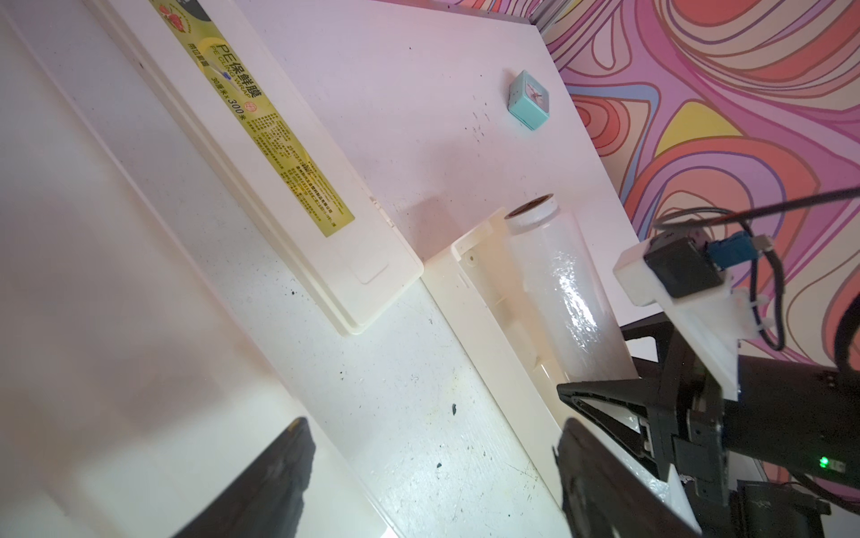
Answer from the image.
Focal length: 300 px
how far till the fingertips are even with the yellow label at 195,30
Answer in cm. Estimated 22.8 centimetres.
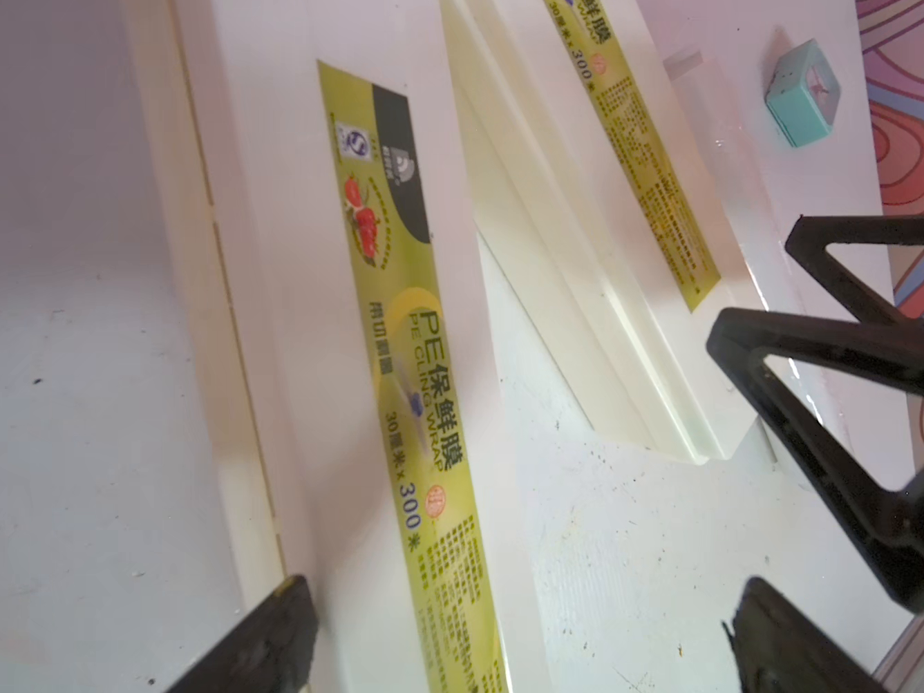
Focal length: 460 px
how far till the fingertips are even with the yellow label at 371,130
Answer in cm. Estimated 7.0 centimetres.
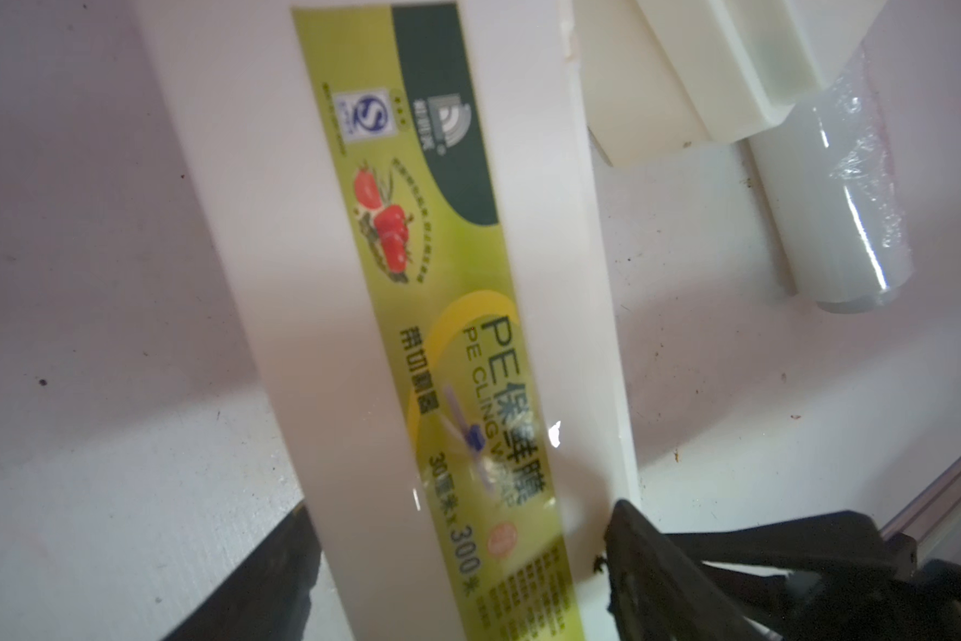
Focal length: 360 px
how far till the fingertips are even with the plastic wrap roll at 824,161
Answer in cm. Estimated 15.5 centimetres.
